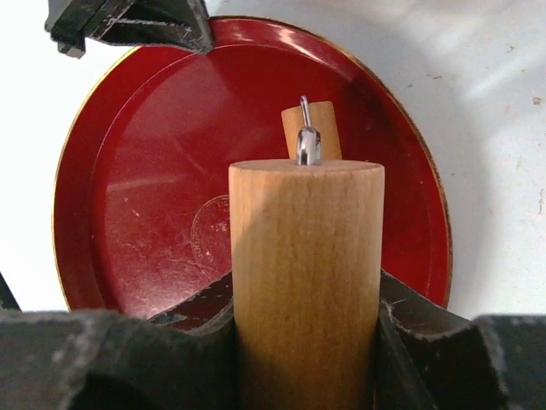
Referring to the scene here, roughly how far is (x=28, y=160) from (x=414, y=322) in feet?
1.259

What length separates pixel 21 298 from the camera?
1.236 feet

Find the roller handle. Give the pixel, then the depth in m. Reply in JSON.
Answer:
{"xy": [306, 247], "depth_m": 0.076}

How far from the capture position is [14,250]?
14.73 inches

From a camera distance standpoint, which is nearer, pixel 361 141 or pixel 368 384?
pixel 368 384

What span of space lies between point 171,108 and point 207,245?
0.107m

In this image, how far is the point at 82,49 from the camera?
0.191m

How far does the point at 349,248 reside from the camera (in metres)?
0.078

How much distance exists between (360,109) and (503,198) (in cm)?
10.1

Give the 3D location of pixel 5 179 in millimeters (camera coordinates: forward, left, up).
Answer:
(369, 251, 24)

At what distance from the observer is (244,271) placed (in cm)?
8.3

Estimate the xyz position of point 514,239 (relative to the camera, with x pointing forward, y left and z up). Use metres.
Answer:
(0.203, -0.142, -0.020)

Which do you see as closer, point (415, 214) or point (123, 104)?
point (415, 214)

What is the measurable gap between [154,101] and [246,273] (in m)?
0.244

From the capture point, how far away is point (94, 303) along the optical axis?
32.3cm

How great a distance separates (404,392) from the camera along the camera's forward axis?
2.41 inches

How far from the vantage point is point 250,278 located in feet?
0.267
